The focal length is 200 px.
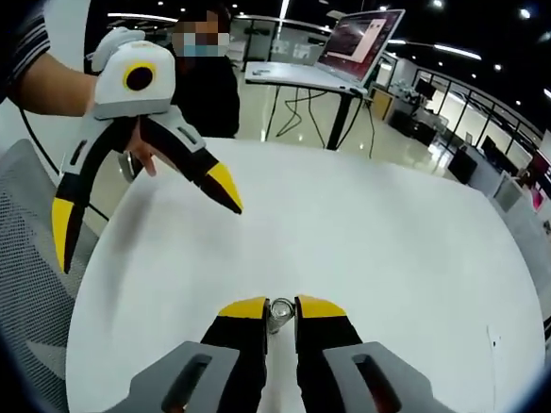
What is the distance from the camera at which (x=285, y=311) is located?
112mm

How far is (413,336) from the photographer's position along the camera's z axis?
14.6cm

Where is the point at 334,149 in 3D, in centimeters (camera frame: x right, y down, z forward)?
(21.4, -20.8, 68.5)

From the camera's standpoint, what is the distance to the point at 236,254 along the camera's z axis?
20.5 centimetres

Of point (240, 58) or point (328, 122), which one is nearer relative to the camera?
point (328, 122)

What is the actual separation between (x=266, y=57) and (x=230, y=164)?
5.079m

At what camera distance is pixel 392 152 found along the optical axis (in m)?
2.720

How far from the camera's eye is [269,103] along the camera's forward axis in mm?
3112

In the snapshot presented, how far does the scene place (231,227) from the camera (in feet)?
0.754

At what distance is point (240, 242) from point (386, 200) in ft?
0.875

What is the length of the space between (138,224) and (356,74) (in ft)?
1.650

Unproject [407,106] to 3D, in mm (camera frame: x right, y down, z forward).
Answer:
(2971, -2299, 3388)

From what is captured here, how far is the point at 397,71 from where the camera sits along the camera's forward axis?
3.704 metres

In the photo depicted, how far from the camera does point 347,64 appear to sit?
386 millimetres

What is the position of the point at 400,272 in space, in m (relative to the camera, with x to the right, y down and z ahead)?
(0.161, 0.084, 0.210)

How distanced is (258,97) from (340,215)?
12.042 feet

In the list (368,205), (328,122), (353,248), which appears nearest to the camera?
(353,248)

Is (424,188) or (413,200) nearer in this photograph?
(413,200)

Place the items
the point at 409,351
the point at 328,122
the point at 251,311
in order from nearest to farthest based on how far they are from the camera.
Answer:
the point at 251,311 < the point at 409,351 < the point at 328,122

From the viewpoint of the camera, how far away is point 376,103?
3.692 meters

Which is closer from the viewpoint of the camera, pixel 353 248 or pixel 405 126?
pixel 353 248

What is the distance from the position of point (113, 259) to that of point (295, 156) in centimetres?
34.6

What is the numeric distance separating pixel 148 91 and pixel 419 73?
6.425m
